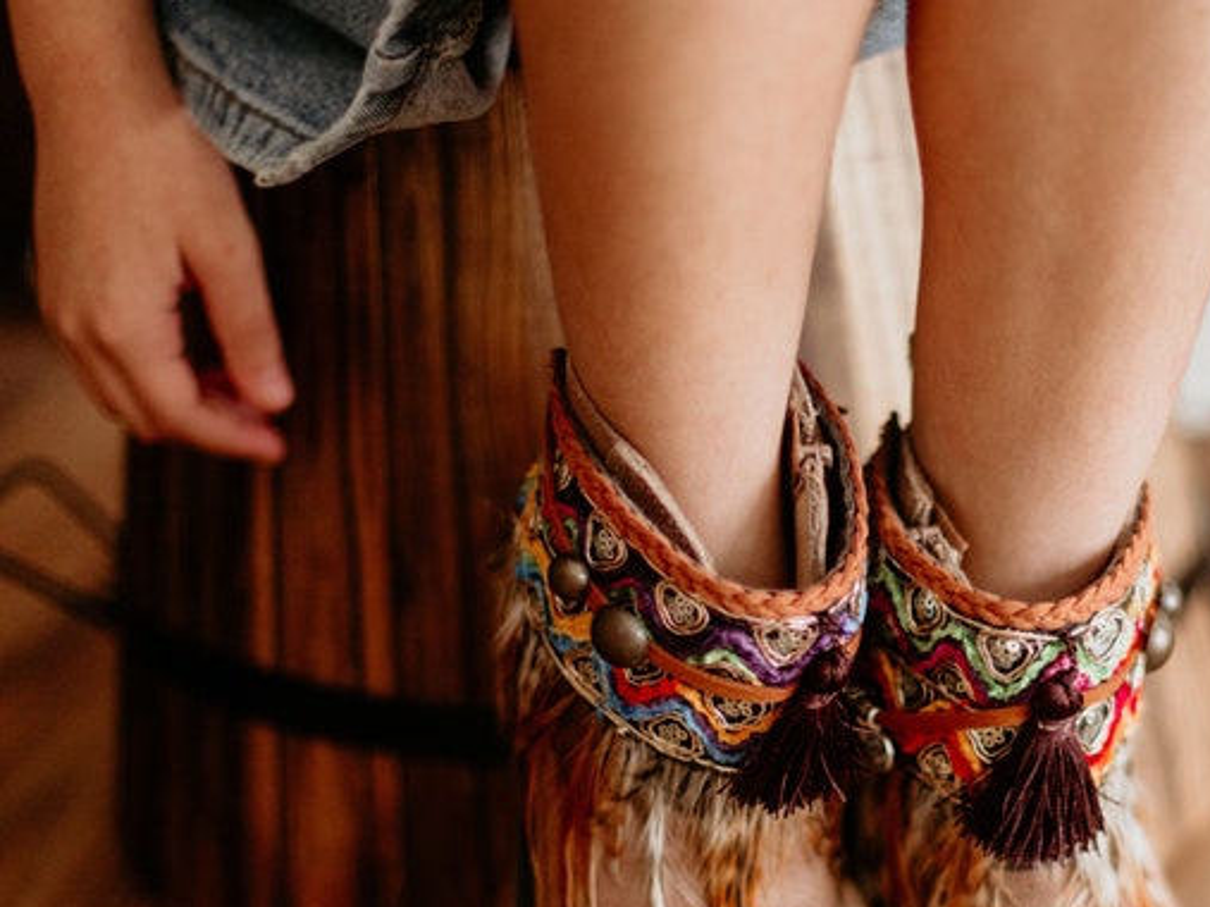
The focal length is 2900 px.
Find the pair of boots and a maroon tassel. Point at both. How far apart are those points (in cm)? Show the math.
Pair of boots: pixel (960, 881), depth ≈ 71.9 cm
Maroon tassel: pixel (1036, 786), depth ≈ 68.8 cm
Difference across the image ≈ 3.0 cm
Depth difference = 71.9 − 68.8 = 3.1 cm
Total distance = √(difference across the image² + depth difference²) = √(3.0² + 3.1²) = 4.3 cm
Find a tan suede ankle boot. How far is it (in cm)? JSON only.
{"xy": [688, 846], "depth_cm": 70.5}
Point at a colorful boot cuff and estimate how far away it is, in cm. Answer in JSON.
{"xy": [698, 626], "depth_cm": 67.1}
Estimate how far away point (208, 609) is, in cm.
79.8
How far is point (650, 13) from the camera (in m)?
0.62
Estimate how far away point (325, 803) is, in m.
0.80
